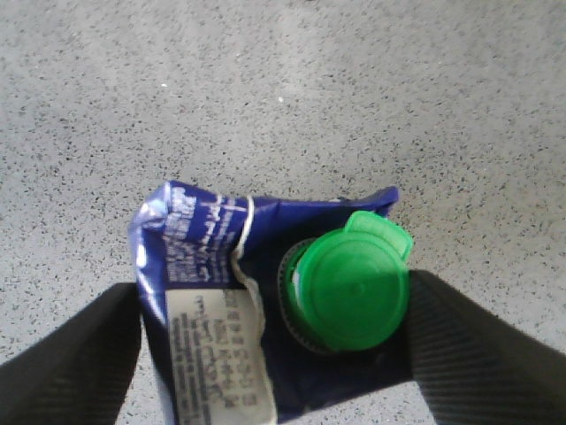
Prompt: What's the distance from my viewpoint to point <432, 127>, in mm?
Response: 347 millimeters.

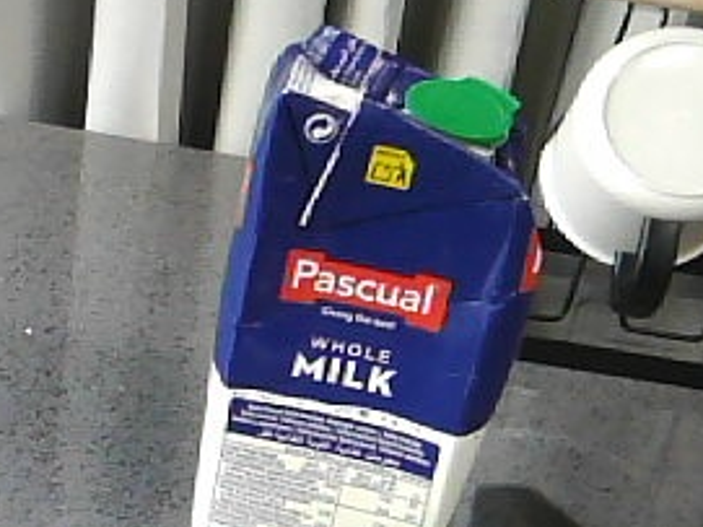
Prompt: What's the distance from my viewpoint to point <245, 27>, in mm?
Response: 782 millimeters.

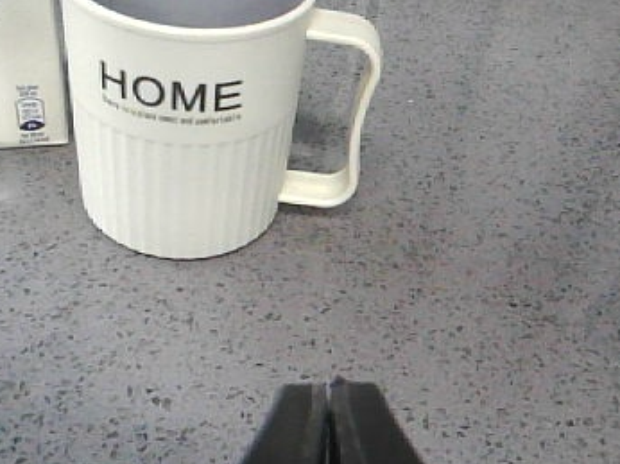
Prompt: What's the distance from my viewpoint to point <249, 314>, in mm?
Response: 307 millimeters.

